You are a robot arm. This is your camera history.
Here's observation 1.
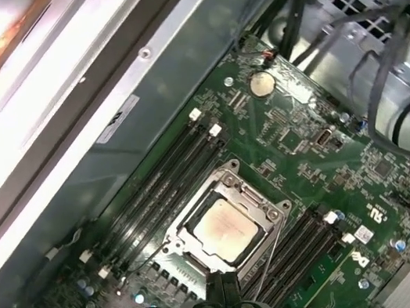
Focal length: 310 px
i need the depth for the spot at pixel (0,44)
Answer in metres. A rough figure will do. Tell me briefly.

Roughly 0.29 m from the viewpoint.

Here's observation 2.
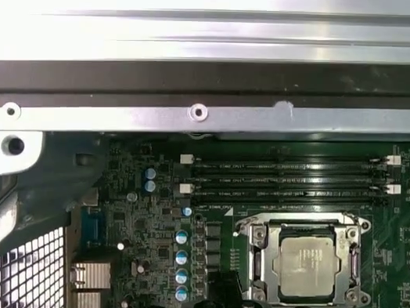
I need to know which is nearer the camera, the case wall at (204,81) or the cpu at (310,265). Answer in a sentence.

The case wall is nearer.

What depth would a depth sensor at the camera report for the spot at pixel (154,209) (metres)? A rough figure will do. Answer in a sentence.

The camera is 0.23 m from the spot at pixel (154,209).

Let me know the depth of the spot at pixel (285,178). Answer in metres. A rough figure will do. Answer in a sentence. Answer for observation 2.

The camera is 0.23 m from the spot at pixel (285,178).

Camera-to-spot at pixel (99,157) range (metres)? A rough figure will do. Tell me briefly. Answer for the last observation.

Close to 0.17 m.

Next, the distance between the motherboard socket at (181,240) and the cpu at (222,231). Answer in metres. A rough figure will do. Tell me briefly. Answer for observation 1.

Looks like 0.04 m.

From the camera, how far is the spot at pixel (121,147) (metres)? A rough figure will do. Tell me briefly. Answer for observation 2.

About 0.23 m from the camera.

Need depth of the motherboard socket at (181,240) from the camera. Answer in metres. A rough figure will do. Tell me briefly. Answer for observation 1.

Depth: 0.26 m.

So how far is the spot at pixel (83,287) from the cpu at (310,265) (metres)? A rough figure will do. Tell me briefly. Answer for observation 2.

0.16 m or so.

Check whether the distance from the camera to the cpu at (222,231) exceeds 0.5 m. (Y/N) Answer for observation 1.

N

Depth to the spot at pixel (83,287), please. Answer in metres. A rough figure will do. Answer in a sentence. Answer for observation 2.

Its depth is about 0.20 m.

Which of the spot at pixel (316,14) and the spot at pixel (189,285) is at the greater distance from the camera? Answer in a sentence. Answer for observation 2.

The spot at pixel (316,14) is the more distant one.

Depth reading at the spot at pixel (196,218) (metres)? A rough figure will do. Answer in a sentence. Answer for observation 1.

It's 0.26 m away.

